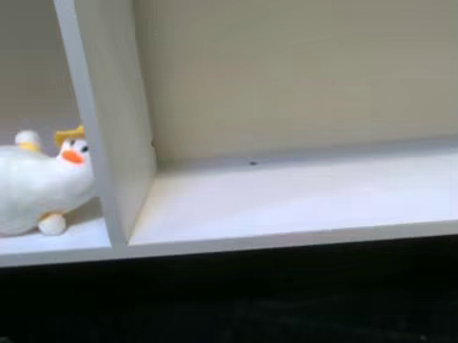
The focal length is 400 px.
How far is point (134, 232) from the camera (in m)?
0.332
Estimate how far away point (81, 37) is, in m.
0.259
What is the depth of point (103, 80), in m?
0.298
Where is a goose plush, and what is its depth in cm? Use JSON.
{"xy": [30, 186], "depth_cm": 32.9}
